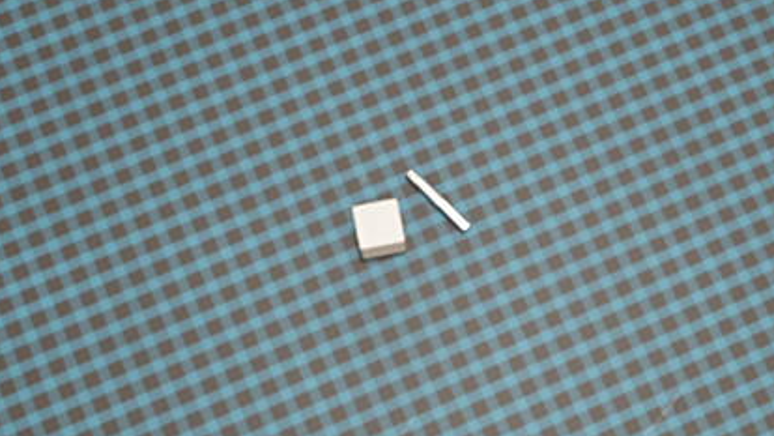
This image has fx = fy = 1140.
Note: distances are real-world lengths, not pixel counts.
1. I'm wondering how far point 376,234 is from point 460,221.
41 millimetres
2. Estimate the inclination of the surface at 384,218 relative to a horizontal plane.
0°
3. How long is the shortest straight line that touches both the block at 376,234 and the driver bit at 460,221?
13 millimetres
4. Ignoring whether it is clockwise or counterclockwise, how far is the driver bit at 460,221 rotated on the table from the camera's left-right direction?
46°
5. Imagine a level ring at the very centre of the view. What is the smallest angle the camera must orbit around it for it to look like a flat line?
75°
